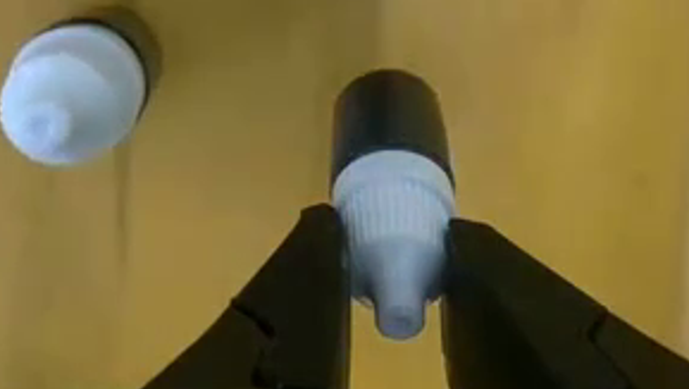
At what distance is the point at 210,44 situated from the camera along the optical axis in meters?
0.136

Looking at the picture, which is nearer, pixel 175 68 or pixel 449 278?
pixel 449 278

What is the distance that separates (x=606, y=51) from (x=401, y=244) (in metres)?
0.073

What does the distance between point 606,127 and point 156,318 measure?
0.314 feet

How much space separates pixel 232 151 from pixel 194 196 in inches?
0.45

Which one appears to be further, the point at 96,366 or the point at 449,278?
the point at 96,366

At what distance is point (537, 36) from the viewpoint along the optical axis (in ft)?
0.469

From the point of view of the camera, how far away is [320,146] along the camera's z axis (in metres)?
0.145

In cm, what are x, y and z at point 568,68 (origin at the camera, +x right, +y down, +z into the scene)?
(4.3, -2.4, 14.6)

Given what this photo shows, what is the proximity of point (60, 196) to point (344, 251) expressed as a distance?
71mm

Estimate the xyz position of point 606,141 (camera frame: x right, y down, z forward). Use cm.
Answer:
(5.2, -1.1, 15.2)

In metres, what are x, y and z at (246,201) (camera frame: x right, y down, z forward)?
(-0.019, 0.001, 0.147)

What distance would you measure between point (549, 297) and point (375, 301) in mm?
24

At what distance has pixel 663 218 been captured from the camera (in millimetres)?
160

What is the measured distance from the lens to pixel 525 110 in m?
0.148

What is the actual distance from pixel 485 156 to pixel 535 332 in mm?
80

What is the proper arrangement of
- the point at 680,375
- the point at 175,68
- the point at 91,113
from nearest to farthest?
the point at 680,375, the point at 91,113, the point at 175,68

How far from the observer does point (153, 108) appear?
0.454 feet

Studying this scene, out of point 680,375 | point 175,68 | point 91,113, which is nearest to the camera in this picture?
point 680,375

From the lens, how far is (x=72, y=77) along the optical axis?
92 mm

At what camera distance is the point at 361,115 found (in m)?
0.118

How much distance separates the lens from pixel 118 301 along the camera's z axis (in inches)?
5.94

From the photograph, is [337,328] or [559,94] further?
[559,94]
